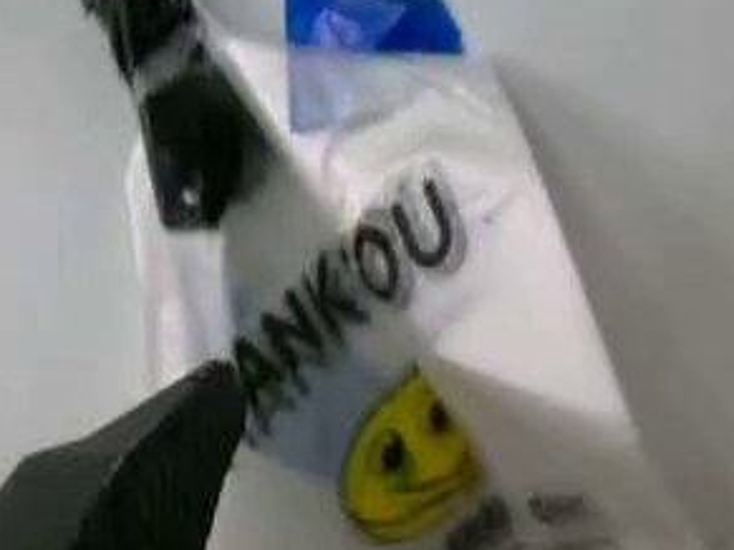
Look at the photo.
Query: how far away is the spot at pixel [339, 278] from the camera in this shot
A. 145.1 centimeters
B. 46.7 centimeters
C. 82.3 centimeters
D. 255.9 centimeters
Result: B
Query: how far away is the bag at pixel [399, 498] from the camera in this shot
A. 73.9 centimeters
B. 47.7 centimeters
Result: B
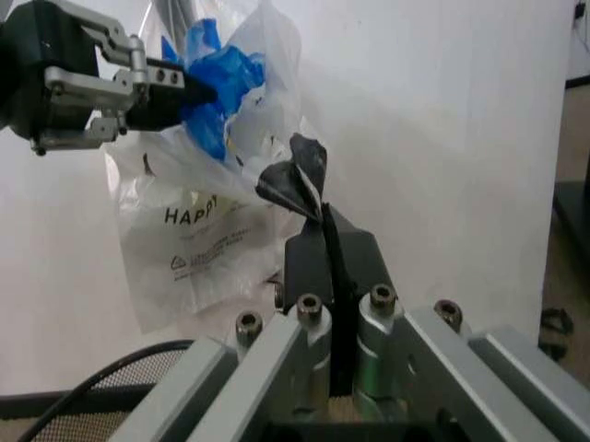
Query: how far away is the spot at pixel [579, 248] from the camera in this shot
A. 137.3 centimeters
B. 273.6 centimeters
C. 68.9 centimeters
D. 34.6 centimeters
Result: C
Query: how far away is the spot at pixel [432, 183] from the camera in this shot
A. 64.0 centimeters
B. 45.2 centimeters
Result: B
